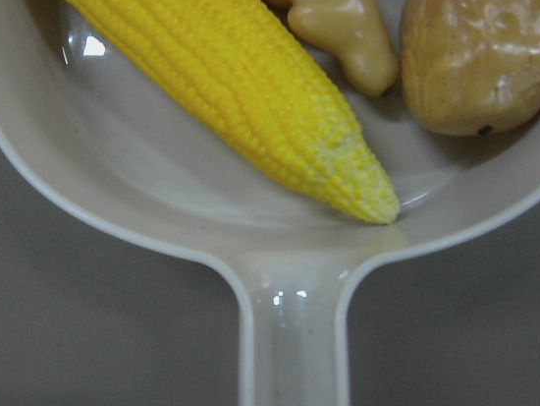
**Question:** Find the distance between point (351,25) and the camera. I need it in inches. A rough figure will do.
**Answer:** 7

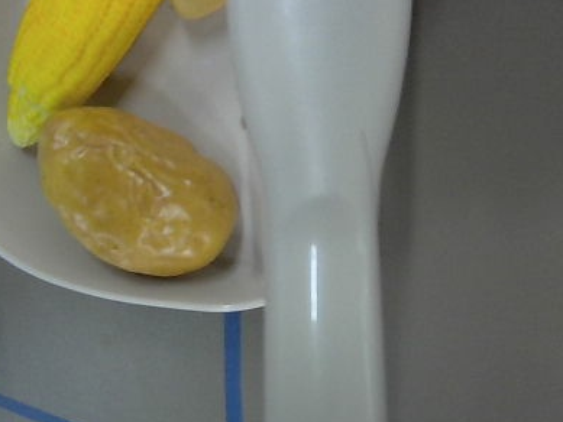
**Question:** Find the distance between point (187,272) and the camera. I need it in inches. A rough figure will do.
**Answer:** 12

